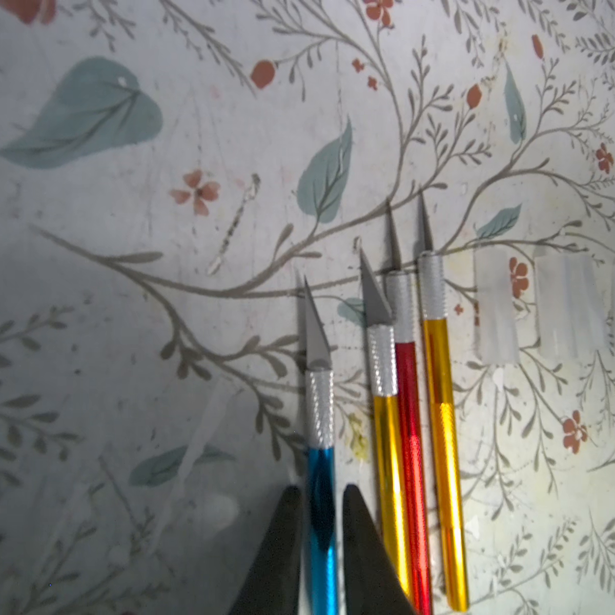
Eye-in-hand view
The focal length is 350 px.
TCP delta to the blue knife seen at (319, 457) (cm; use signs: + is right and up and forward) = (0, 1, 0)
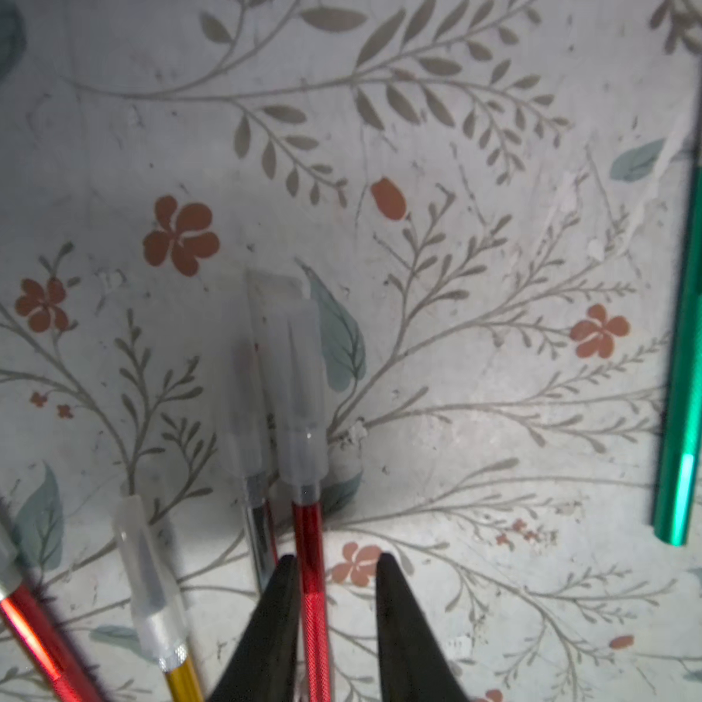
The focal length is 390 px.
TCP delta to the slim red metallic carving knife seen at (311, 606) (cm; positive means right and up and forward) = (-1, -2, 0)
